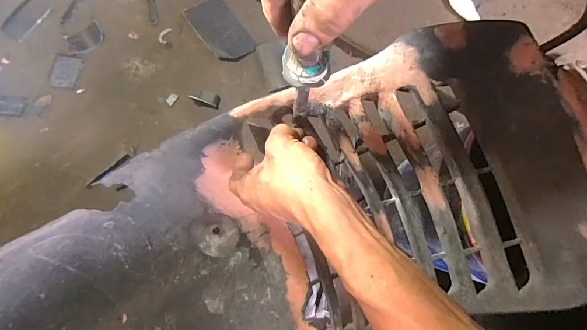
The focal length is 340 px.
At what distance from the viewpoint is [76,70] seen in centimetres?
52.7

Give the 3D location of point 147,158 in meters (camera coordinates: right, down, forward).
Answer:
(-0.154, -0.007, 0.359)

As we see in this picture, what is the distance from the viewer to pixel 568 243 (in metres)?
0.223

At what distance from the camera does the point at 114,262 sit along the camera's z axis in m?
0.437

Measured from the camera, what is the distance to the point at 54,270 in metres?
0.425

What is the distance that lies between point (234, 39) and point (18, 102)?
34.1cm

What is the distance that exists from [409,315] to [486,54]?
0.624 ft

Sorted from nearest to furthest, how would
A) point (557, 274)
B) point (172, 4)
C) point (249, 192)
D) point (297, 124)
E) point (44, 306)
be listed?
1. point (557, 274)
2. point (249, 192)
3. point (297, 124)
4. point (44, 306)
5. point (172, 4)

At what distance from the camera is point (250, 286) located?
428mm

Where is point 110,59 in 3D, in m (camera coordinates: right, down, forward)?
(-0.289, -0.166, 0.538)

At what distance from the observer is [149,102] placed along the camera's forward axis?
1.728ft

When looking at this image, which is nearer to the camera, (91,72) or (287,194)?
(287,194)

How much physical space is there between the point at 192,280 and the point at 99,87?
1.079 ft

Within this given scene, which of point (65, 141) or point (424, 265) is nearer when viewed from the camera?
point (424, 265)

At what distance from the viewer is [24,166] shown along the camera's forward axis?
0.501 m

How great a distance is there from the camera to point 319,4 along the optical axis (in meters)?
0.163

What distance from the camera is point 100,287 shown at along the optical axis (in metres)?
0.445

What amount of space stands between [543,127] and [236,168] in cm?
26.2

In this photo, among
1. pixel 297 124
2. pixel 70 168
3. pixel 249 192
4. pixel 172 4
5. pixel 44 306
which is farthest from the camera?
pixel 172 4

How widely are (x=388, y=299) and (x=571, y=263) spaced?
0.123 meters

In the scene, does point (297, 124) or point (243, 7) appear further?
point (243, 7)

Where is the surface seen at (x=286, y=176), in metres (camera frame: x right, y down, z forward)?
(-0.005, 0.009, 0.265)

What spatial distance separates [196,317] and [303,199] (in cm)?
29.9
